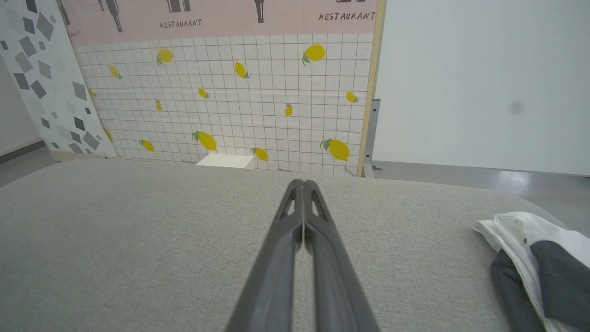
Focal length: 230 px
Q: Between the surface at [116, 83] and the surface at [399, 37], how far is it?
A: about 48.0 inches
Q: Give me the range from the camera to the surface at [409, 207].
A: about 13.6 inches
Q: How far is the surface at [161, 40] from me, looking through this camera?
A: about 34.3 inches
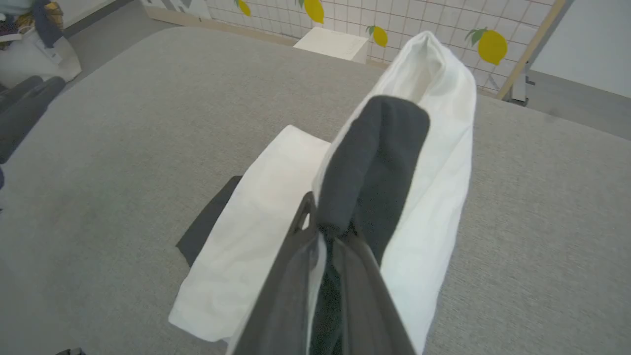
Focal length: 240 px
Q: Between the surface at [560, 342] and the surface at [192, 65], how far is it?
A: about 22.5 inches
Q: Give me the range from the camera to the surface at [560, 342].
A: about 6.9 inches
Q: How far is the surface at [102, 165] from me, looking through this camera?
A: about 12.1 inches
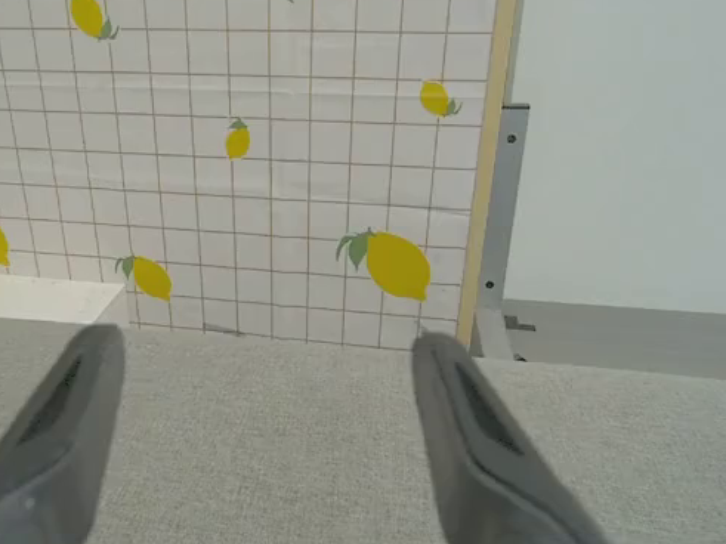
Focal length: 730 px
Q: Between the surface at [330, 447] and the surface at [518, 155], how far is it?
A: about 30.5 inches
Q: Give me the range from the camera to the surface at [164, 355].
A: about 16.7 inches
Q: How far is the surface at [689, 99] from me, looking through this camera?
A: about 40.2 inches
